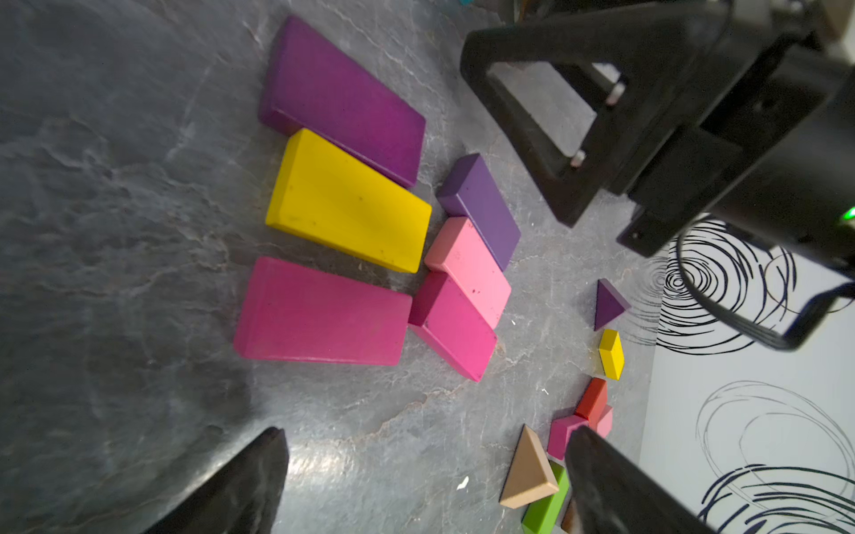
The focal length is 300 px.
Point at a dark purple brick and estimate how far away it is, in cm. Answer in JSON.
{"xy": [481, 208], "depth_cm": 16.0}
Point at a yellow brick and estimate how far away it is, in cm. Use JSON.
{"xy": [347, 203], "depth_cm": 10.6}
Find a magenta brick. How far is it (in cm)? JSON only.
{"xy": [319, 315], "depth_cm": 10.2}
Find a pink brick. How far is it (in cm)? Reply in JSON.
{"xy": [470, 267], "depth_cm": 15.7}
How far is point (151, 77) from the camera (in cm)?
8.0
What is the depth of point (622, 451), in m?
0.497
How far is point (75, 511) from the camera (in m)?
0.076
